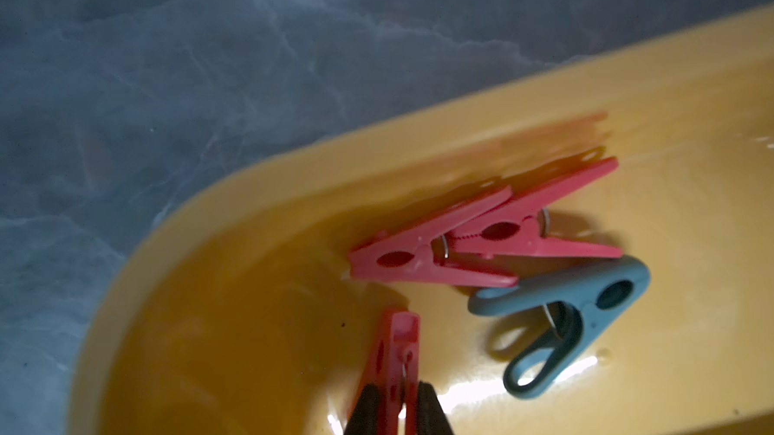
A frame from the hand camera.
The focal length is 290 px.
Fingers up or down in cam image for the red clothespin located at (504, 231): up
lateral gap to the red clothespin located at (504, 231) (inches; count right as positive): 1.4
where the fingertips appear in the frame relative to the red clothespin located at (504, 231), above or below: below
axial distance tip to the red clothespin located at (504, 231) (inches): 1.0
